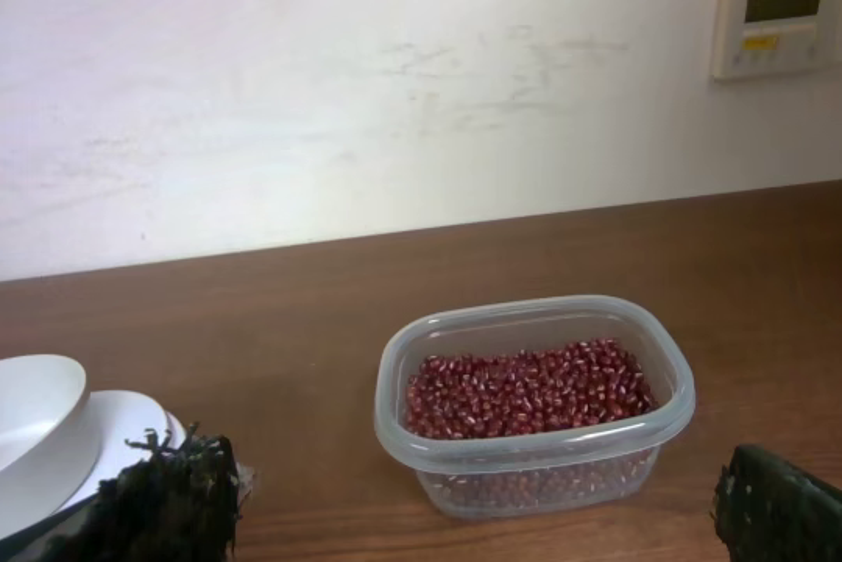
Question: need to line the fingers up with the white bowl at column 30, row 380, which way, left or right? Tell me briefly.
Answer: left

Question: How far forward along the gripper's axis does the white bowl at column 30, row 380 sit relative to the gripper's fingertips? Tell me briefly.
Answer: 17.2 cm forward.

